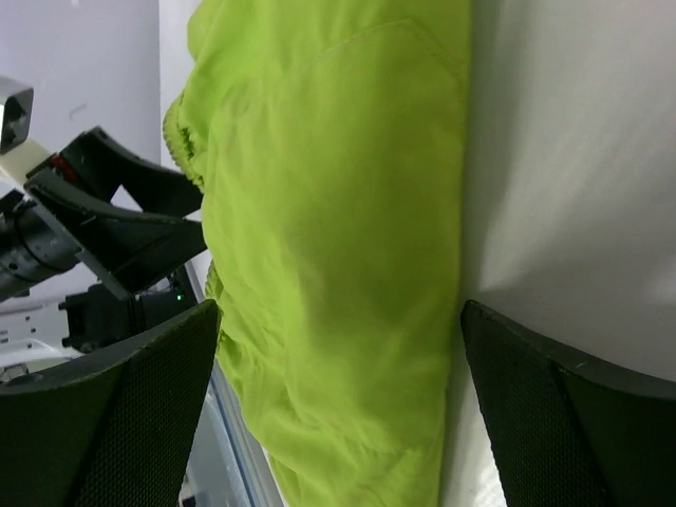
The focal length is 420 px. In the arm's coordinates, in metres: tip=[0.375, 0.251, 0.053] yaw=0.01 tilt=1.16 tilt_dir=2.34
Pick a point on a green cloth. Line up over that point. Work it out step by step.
Green cloth: at (338, 243)
Spot straight below the gripper: (343, 303)
Offset right in the picture ≈ 0.002 m
Offset up in the picture ≈ 0.022 m
Picture right, in the arm's axes = (cos(yaw), sin(yaw)) = (cos(0.01), sin(0.01)) = (1.000, 0.010)
Picture up, in the arm's axes = (-sin(yaw), cos(yaw)) = (-0.010, 1.000)
Move = offset right × picture right + offset up × picture up = 0.002 × (1.000, 0.010) + 0.022 × (-0.010, 1.000) = (0.002, 0.022) m
New position = tip + move = (0.375, 0.251) + (0.002, 0.022) = (0.377, 0.273) m
Length of the move = √(0.002² + 0.022²) = 0.022 m
Lined up already (within 0.02 m)? 0.022 ≥ 0.02, so no
